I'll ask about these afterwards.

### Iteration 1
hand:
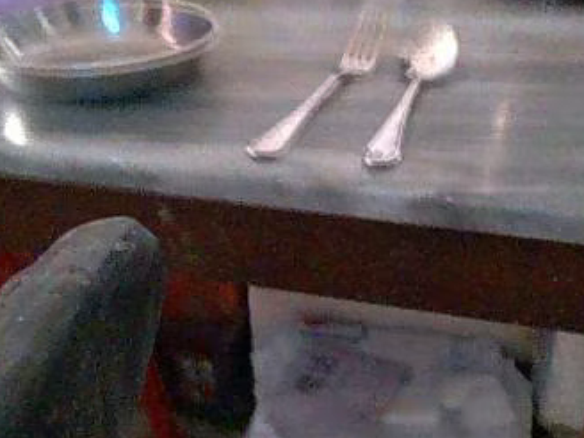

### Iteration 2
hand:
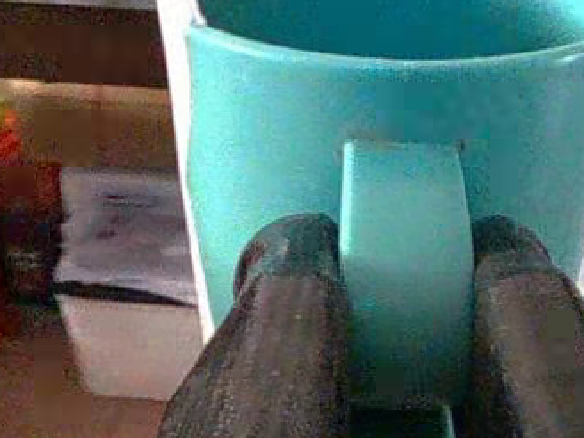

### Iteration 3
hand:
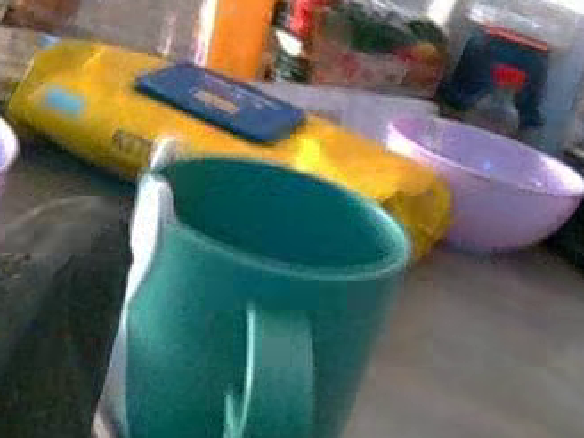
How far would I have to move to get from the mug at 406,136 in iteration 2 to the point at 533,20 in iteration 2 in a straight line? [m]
0.077 meters.

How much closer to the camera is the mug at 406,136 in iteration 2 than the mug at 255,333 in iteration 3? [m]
0.081 meters.

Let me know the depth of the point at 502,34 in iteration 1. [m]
0.555 meters.

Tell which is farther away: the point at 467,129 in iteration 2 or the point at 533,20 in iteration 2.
The point at 533,20 in iteration 2.

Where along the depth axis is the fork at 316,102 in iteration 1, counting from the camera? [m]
0.430 meters.

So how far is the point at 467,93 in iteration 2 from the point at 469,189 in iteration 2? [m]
0.015 meters.

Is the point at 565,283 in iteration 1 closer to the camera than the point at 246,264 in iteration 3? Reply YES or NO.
NO.

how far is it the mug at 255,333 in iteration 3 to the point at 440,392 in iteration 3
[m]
0.159 meters.

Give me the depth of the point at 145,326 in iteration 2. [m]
1.060 meters.

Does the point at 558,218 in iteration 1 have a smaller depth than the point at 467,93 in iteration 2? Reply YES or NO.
NO.

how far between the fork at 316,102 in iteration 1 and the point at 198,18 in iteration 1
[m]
0.118 meters.

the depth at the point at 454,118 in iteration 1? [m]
0.415 meters.

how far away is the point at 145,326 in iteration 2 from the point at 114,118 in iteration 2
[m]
0.343 meters.

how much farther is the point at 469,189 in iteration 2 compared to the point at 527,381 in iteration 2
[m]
0.035 meters.

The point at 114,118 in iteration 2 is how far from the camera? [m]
1.170 meters.

